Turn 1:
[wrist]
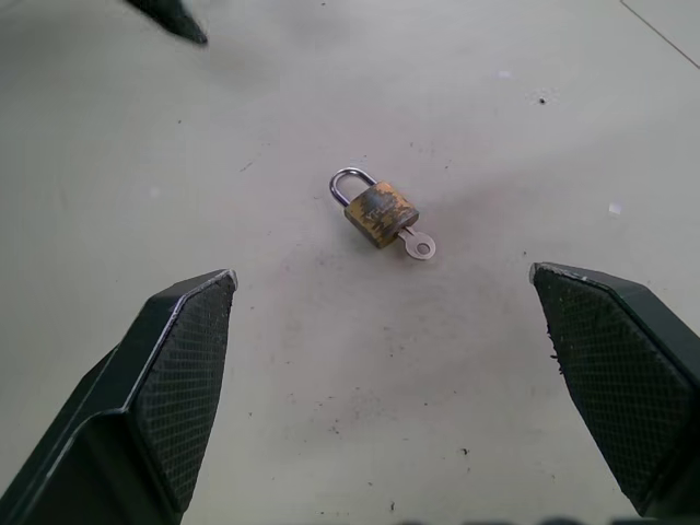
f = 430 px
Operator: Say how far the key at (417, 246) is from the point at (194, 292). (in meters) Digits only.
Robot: 0.126
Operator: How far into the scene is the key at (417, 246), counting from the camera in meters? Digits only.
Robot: 0.189
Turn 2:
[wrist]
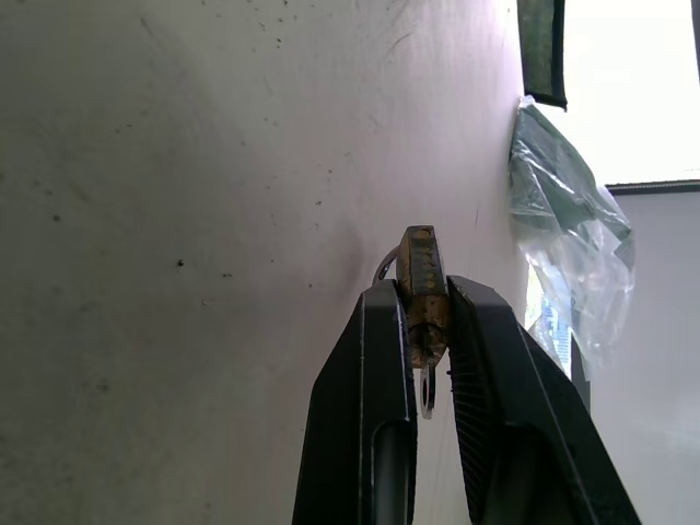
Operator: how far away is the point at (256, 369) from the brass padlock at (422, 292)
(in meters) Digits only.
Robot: 0.038
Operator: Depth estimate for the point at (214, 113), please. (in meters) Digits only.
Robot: 0.079
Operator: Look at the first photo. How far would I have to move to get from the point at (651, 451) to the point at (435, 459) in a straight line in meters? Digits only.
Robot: 0.087
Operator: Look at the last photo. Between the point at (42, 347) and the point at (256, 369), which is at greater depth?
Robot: point at (256, 369)
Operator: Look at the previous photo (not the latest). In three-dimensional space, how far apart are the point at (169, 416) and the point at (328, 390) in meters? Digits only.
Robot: 0.101
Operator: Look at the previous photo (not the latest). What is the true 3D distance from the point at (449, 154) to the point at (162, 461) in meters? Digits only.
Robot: 0.188
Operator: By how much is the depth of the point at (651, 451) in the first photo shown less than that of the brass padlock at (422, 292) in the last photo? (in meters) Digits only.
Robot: 0.025
